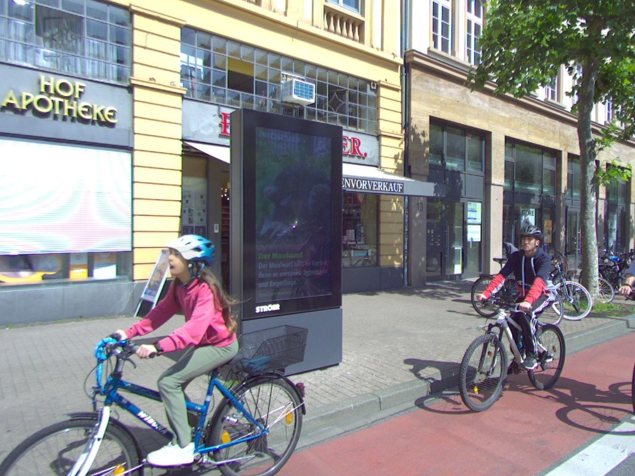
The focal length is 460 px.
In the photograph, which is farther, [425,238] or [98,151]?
[425,238]

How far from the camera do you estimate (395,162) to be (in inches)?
470

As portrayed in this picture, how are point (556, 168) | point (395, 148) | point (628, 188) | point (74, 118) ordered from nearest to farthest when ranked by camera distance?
point (74, 118)
point (395, 148)
point (556, 168)
point (628, 188)

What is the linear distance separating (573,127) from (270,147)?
17.1 meters

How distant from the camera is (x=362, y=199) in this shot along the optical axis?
11842 mm

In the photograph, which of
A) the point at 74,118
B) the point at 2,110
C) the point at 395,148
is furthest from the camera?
the point at 395,148

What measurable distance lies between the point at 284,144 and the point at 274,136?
0.14 m

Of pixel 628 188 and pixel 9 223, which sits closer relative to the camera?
pixel 9 223

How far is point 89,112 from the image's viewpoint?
25.8ft

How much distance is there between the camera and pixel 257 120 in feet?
14.5

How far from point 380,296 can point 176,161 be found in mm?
5018

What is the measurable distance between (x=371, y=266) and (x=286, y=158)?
7169 millimetres

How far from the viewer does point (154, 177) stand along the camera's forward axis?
27.7ft

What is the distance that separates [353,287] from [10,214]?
6.78 m

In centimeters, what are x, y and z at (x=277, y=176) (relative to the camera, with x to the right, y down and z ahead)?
(-39, -60, 473)

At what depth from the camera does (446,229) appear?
13.3 metres

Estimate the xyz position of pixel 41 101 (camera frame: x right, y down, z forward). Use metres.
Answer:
(-4.19, -2.01, 7.49)

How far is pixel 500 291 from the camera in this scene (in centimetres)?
454

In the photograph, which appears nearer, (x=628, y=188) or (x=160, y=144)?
(x=160, y=144)

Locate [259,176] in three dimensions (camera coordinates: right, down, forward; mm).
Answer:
(-550, -567, 4547)

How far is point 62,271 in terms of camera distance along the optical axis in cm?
836

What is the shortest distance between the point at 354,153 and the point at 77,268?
6.29 metres

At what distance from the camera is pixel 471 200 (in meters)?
15.0
